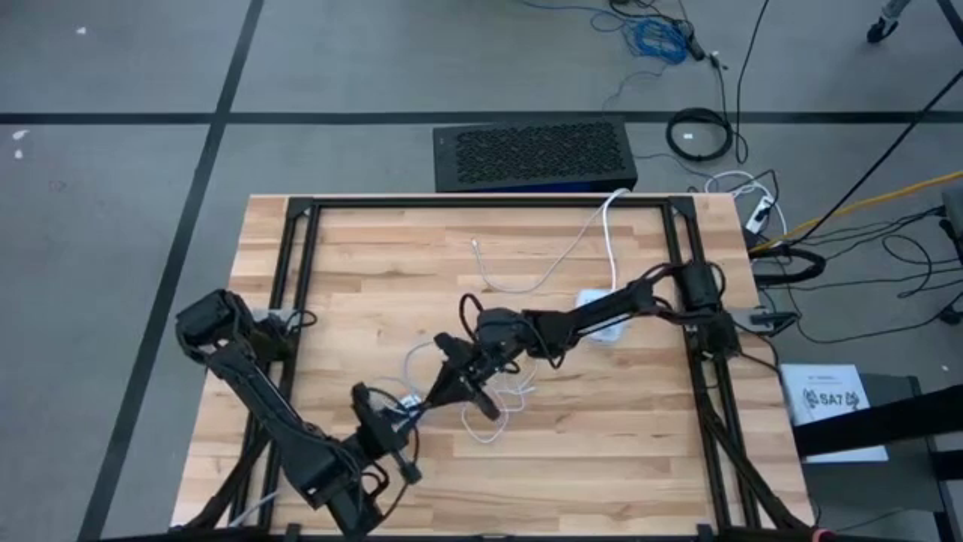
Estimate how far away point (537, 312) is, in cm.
83.2
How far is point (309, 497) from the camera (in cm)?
67.8
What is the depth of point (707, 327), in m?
0.831
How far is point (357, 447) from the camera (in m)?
0.730
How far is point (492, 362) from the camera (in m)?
0.824
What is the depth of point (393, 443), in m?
0.702
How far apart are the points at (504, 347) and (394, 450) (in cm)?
24.1
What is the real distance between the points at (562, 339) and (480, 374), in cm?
15.2
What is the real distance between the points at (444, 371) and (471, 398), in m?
0.085
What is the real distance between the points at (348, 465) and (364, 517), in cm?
7.4
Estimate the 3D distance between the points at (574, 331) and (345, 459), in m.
0.399
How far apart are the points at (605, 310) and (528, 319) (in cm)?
13.5
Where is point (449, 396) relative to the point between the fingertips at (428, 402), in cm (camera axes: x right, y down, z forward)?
3.8, -1.4, -1.3
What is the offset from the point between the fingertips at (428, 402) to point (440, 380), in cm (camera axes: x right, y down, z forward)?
2.1, -3.9, 0.2
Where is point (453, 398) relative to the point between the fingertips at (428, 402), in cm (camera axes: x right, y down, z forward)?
4.5, -0.9, -0.4
